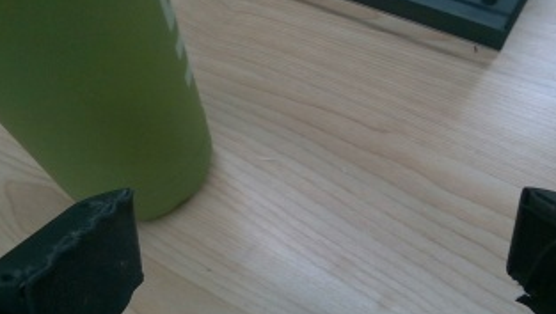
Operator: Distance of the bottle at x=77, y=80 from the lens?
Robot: approximately 11.3 centimetres
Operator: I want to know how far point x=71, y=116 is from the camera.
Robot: approximately 12.1 centimetres
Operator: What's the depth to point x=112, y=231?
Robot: approximately 7.7 centimetres
